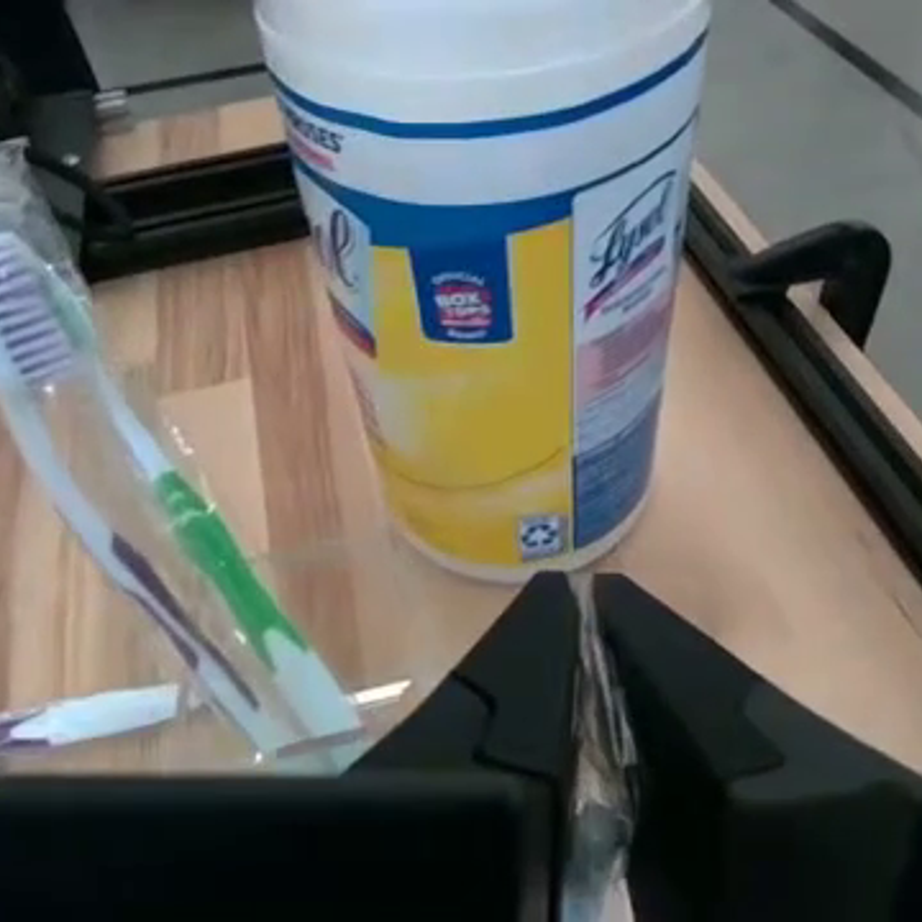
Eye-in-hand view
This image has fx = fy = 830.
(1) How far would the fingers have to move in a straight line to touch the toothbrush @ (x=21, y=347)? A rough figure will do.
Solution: My estimate: 12 centimetres.
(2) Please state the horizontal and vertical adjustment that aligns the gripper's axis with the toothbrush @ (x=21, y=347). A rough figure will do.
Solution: Shift 10 centimetres left and 2 centimetres up.
